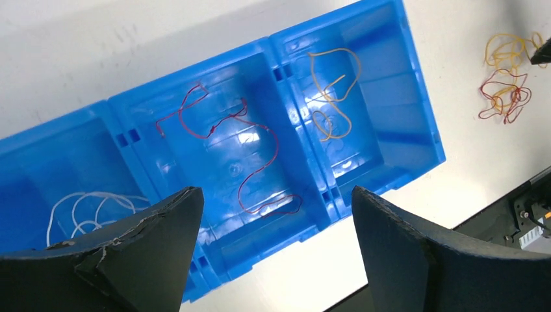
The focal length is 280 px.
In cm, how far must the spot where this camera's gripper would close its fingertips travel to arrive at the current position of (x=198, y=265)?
16.7

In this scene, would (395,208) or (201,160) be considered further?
(201,160)

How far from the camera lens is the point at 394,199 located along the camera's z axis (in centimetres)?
45.8

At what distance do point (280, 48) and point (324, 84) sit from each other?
0.476 ft

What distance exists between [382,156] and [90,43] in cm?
41.4

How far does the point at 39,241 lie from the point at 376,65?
1.438 ft

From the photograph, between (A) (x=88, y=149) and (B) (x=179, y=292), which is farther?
(A) (x=88, y=149)

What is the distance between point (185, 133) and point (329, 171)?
0.609 feet

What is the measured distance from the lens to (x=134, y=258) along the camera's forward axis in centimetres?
8.1

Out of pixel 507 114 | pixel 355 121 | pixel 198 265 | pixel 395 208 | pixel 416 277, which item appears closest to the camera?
pixel 416 277

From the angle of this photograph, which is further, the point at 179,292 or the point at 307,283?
the point at 307,283

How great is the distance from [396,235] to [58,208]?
1.248ft

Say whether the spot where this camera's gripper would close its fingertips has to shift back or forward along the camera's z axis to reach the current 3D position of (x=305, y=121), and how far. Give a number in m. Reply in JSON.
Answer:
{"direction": "forward", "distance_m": 0.133}

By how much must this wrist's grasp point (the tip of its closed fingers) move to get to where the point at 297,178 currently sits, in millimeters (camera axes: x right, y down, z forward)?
(24, 6, 198)

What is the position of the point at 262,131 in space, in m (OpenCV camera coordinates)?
(-0.023, -0.036, 0.381)

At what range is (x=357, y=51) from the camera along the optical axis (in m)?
0.38

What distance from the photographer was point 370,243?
0.390 ft

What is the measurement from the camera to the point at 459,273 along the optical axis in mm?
60

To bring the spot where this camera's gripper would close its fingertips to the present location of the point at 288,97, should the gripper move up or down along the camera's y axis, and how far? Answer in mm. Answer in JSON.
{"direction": "up", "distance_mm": 78}

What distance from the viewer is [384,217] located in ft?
0.34

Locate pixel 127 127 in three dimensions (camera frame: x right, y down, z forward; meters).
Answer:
(-0.131, -0.027, 0.241)

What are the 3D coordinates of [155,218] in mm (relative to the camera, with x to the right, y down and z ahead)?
(-42, 21, 96)

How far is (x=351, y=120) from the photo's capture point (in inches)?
16.34

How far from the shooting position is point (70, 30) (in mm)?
313

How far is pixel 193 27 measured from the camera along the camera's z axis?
346 mm

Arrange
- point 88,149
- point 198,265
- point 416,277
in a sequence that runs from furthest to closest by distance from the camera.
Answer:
point 88,149
point 198,265
point 416,277
